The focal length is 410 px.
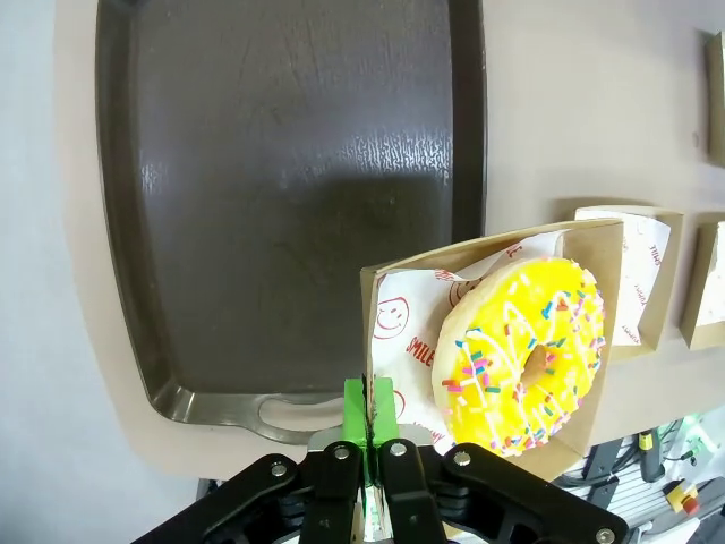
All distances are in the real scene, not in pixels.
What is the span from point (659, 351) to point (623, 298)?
105 millimetres

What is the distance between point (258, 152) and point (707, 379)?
0.595 m

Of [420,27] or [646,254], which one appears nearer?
[420,27]

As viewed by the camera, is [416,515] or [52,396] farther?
[52,396]

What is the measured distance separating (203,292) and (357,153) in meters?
0.168

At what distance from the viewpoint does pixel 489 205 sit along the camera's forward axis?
0.314 meters

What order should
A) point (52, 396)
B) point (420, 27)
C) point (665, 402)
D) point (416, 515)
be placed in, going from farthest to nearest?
1. point (52, 396)
2. point (665, 402)
3. point (420, 27)
4. point (416, 515)

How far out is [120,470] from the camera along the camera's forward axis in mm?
1411

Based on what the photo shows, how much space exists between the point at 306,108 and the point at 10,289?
60.43 inches

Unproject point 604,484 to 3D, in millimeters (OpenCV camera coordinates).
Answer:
(480, 409, 638)

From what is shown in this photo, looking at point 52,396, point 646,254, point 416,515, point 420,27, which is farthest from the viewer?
point 52,396

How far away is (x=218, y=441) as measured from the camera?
376mm

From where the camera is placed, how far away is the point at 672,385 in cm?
39.1

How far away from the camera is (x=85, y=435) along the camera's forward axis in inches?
52.99

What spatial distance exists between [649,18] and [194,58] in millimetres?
407

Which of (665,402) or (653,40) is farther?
(665,402)

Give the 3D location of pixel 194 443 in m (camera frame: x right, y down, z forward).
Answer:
(-0.173, 0.172, 0.377)

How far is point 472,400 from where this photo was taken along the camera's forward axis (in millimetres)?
149

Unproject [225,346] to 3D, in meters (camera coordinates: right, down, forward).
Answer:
(-0.117, 0.059, 0.339)

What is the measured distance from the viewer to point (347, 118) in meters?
0.284

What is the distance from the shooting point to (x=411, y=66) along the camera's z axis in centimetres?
27.3

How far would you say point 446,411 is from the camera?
15.4 centimetres

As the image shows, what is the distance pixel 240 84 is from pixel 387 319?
8.82 inches
